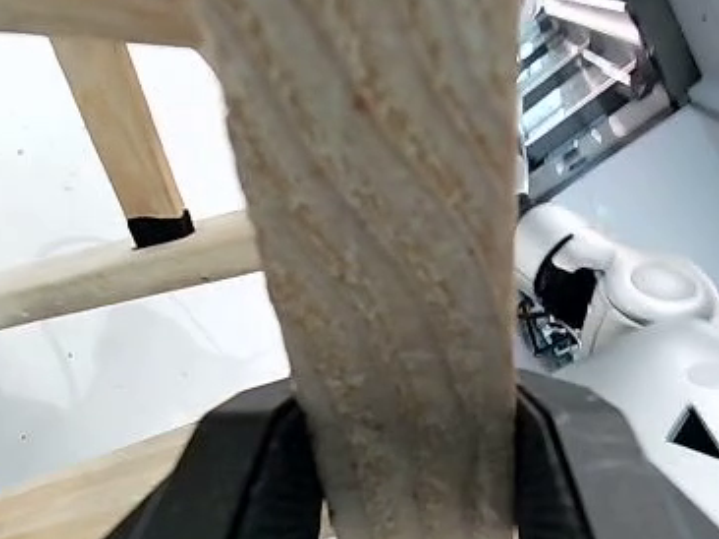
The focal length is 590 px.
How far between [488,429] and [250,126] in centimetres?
4.6

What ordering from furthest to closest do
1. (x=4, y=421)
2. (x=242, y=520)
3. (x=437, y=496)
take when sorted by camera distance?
1. (x=4, y=421)
2. (x=437, y=496)
3. (x=242, y=520)

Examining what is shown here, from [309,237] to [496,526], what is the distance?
49 millimetres

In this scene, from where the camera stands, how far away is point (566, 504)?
0.058 meters

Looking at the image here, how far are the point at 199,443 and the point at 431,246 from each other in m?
0.036

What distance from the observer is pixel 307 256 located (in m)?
0.070

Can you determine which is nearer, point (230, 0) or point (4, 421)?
point (230, 0)

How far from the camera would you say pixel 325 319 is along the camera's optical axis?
0.072 metres

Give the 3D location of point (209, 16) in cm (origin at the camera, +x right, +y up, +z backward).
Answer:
(-1.5, 2.5, -6.5)

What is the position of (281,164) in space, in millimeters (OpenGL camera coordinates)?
(-8, 11, -68)

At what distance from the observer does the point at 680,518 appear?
2.18 inches

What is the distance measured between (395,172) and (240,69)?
19 mm

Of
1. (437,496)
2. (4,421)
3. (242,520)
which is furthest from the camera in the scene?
(4,421)

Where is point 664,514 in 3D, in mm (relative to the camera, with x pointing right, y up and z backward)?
(31, -25, -56)

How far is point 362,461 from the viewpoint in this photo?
80 millimetres

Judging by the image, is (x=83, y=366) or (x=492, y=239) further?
(x=83, y=366)

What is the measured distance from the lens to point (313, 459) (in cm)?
8.0

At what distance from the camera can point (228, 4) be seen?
0.065 metres

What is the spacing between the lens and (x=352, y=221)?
0.069m

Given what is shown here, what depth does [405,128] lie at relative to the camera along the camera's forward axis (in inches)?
2.59

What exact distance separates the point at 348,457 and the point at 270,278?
2.7 centimetres
